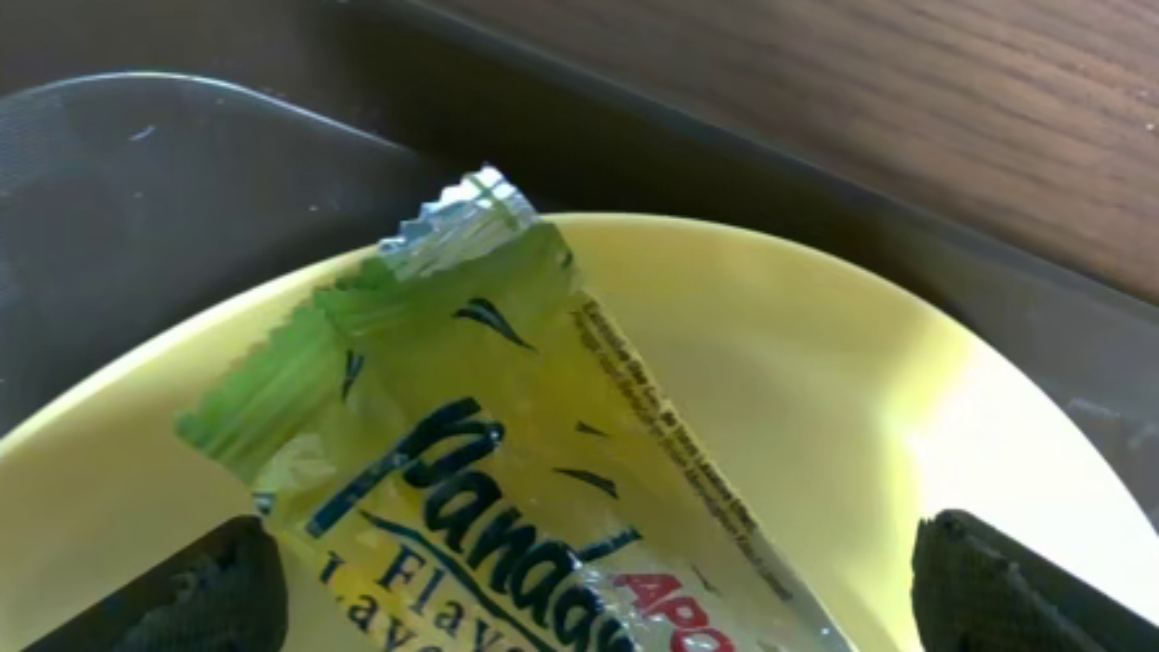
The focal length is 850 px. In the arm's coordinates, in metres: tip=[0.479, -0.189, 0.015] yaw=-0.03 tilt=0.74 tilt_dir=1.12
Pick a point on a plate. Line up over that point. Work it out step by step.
Plate: pixel (871, 422)
Spot straight below the gripper: (577, 560)
Offset right in the image ~ 0.045 m
Offset up in the image ~ 0.016 m
Image right, in the arm's axes = (cos(yaw), sin(yaw)) = (cos(-0.03), sin(-0.03)) = (1.000, -0.030)
Image up, in the arm's axes = (-sin(yaw), cos(yaw)) = (0.030, 1.000)
Move = offset right * image right + offset up * image up = 0.045 * (1.000, -0.030) + 0.016 * (0.030, 1.000) = (0.045, 0.015) m
Target = tip + move = (0.479, -0.189) + (0.045, 0.015) = (0.524, -0.174) m
Distance to move = sqrt(0.045**2 + 0.015**2) = 0.047 m
Lined up before moving (within 0.02 m)? 0.047 >= 0.02, so no
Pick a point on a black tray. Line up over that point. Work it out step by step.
Black tray: pixel (102, 110)
Spot straight below the gripper: (577, 560)
Offset right in the image ~ -0.058 m
Offset up in the image ~ 0.053 m
Image right, in the arm's axes = (cos(yaw), sin(yaw)) = (cos(-0.03), sin(-0.03)) = (1.000, -0.030)
Image up, in the arm's axes = (-sin(yaw), cos(yaw)) = (0.030, 1.000)
Move = offset right * image right + offset up * image up = -0.058 * (1.000, -0.030) + 0.053 * (0.030, 1.000) = (-0.056, 0.055) m
Target = tip + move = (0.479, -0.189) + (-0.056, 0.055) = (0.423, -0.134) m
Distance to move = sqrt((-0.056)**2 + 0.055**2) = 0.078 m
Lined up before moving (within 0.02 m)? 0.078 >= 0.02, so no
